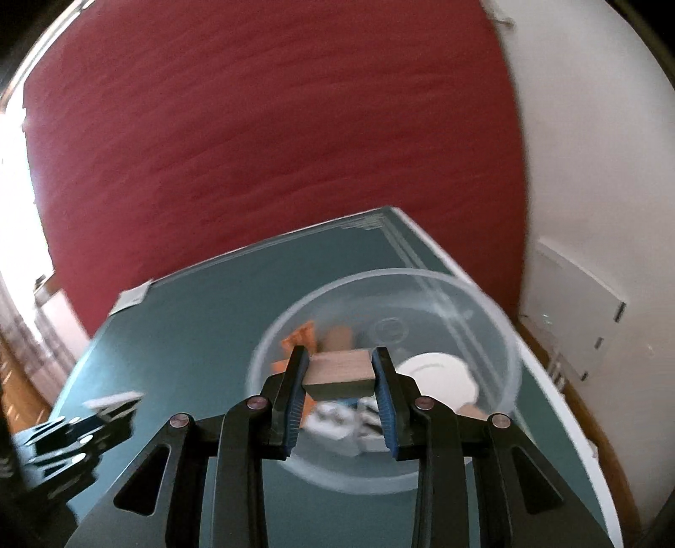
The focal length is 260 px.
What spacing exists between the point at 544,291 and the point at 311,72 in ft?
3.065

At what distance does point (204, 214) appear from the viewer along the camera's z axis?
0.552 m

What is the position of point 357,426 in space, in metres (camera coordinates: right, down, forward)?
(0.012, 0.087, 0.145)

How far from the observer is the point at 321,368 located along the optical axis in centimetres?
10.9

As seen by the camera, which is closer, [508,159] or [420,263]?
[420,263]

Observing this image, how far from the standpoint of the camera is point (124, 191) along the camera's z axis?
18.75 inches

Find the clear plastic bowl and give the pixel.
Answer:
(498, 337)

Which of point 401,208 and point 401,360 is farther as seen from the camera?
point 401,208

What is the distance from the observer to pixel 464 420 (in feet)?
0.235

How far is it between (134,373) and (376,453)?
0.344 meters

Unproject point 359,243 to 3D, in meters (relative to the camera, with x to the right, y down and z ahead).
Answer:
(0.034, -0.072, 0.427)

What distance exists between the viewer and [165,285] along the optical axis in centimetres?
51.2

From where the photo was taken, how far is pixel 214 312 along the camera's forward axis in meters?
0.361

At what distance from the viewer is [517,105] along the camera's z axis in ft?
1.600

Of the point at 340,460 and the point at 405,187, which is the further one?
the point at 405,187

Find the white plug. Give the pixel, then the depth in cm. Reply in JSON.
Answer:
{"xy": [439, 371], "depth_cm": 17.5}

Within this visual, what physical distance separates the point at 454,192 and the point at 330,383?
2.153 ft

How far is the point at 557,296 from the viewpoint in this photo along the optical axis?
0.624 m

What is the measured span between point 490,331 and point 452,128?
0.564m
